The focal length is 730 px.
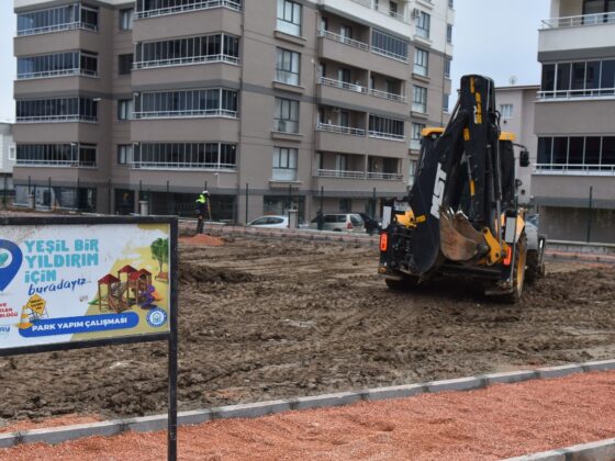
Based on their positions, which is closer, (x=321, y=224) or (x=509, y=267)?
(x=509, y=267)

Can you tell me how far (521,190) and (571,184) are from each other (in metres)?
15.9

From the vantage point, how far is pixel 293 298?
14904 mm

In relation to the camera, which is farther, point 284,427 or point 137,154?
point 137,154

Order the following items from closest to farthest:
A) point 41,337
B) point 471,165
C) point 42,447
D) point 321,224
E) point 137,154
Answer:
point 41,337 < point 42,447 < point 471,165 < point 321,224 < point 137,154

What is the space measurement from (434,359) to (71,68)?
1838 inches

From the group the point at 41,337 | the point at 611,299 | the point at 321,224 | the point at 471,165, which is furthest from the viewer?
the point at 321,224

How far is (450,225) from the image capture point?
12.9 m

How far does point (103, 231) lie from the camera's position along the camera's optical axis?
16.3ft

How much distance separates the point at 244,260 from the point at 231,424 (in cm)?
1556

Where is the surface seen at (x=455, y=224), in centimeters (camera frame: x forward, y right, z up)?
(1301, 263, 11)

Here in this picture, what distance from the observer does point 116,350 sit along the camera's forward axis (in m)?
9.67

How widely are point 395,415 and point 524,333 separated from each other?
18.3 feet

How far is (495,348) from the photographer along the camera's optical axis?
10.5 meters

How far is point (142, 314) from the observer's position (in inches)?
201

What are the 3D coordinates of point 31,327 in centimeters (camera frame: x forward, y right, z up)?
(477, -178, -63)

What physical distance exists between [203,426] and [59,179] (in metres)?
48.4

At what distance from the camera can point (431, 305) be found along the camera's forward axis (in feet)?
46.3

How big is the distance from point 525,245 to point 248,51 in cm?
2998

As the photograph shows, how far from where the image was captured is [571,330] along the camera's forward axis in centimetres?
1218

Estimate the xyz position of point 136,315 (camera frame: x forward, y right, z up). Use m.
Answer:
(5.10, -1.18, -0.59)

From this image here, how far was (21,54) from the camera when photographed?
177ft

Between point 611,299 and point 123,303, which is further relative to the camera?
point 611,299
